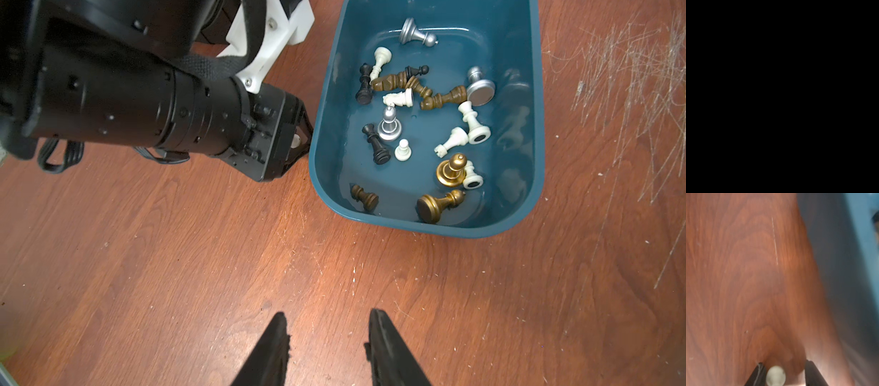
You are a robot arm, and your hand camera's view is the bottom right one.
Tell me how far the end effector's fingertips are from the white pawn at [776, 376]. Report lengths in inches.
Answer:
Around 0.5in.
